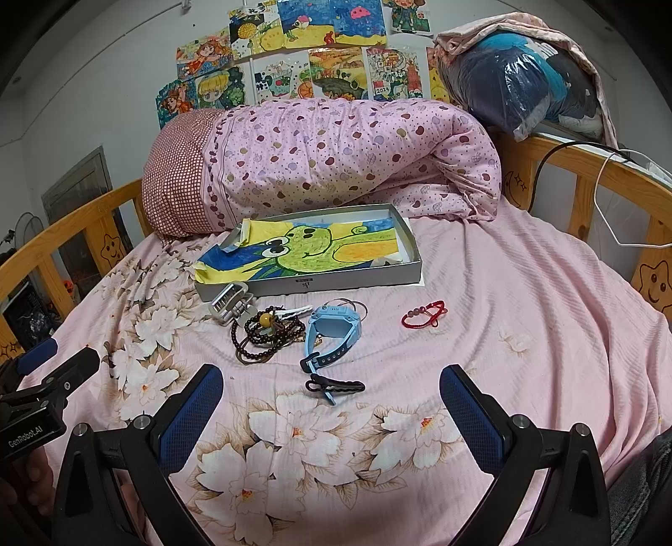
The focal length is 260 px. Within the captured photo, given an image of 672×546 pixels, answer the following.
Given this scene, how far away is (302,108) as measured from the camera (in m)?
0.534

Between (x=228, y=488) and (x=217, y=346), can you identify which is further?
(x=217, y=346)

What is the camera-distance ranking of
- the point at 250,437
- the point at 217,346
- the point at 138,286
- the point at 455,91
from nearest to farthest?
the point at 250,437
the point at 217,346
the point at 138,286
the point at 455,91

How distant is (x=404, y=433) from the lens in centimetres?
17.6

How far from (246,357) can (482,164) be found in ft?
1.852

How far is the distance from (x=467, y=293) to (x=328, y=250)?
25.5 cm

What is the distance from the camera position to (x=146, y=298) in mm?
409

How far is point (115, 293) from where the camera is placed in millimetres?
419

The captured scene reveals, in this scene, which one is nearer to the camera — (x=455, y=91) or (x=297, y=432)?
(x=297, y=432)

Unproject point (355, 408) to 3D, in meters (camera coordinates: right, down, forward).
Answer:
(0.021, 0.103, 0.212)

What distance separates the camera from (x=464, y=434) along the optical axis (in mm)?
78

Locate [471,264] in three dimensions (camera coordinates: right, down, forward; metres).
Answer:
(0.211, -0.042, 0.348)

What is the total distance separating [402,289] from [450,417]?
20.4 centimetres

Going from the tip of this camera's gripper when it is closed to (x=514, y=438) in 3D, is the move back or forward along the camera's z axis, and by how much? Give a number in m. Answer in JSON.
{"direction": "back", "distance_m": 0.074}

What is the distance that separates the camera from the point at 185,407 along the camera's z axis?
73 mm

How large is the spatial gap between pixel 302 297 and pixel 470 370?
0.778ft

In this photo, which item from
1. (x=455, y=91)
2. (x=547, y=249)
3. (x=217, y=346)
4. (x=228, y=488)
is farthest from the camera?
(x=455, y=91)

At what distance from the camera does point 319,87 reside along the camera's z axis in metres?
0.926

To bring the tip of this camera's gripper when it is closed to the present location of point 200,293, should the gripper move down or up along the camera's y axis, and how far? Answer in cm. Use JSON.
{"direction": "up", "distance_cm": 3.5}

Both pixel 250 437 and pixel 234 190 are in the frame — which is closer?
pixel 250 437

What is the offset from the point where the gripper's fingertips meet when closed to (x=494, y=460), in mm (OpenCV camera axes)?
(49, 15, -74)

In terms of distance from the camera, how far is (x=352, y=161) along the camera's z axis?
0.470 m

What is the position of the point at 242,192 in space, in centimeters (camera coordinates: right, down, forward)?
(-19.5, -22.0, 51.5)

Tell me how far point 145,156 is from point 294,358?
4.820ft

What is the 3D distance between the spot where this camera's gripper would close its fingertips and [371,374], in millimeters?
127

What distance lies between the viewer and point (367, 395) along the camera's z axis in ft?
0.729

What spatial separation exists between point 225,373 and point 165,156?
64.4 centimetres
